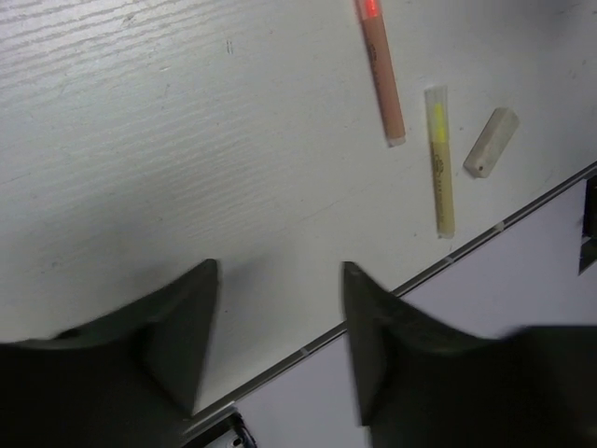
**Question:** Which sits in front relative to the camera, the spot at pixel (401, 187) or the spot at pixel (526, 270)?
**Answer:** The spot at pixel (401, 187).

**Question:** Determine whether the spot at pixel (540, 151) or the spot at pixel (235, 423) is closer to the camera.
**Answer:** The spot at pixel (235, 423).

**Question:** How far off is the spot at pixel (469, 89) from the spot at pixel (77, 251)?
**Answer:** 11.2 inches.

